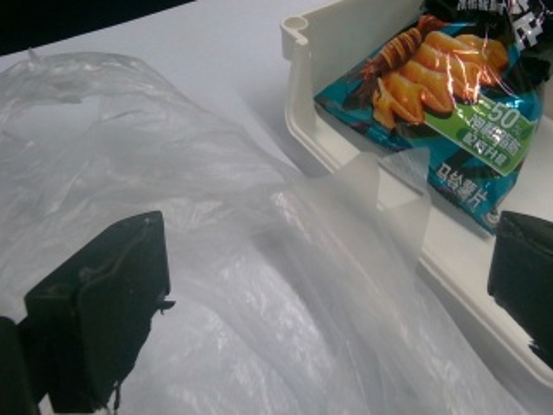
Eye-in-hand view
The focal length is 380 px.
Prompt: Measure how much further back point 541,76 is relative to point 498,260.
Response: Point 541,76 is farther by 158 mm.

Prompt: Can you estimate how far point 541,76 is from point 472,282?
Response: That's roughly 149 mm.

Prompt: Estimate how far point 439,35 lies from point 450,127 in the physical scene.
Response: About 61 mm apart.

Prompt: What's the z-distance of point 438,114 from the camera?
Response: It's roughly 233 mm from the lens.

Prompt: Is the camera closer to point 439,35 than to point 82,258? Write 1 for yes and 0 for no.
Response: 0

